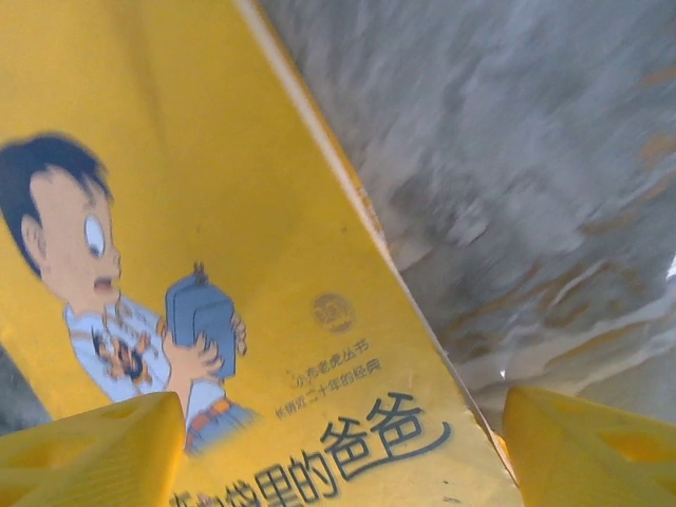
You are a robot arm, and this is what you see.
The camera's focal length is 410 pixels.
- Is the surface at (112, 296) more than 10 inches from where the picture was taken?
1. Yes
2. No
- 2
- Of the surface at (445, 281) and the surface at (659, 100), which is a longer way from the camera?
1. the surface at (445, 281)
2. the surface at (659, 100)
- 1
- How far is the surface at (246, 231) from the surface at (350, 50)?
1. 0.9 inches
2. 1.8 inches
- 2
- camera to the surface at (350, 50) distance pls
1. 1.7 inches
2. 3.4 inches
3. 0.9 inches
- 2
- Checking: how far is the surface at (445, 281) from the surface at (659, 100)?
1. 1.2 inches
2. 3.5 inches
3. 6.0 inches
4. 2.0 inches
- 4
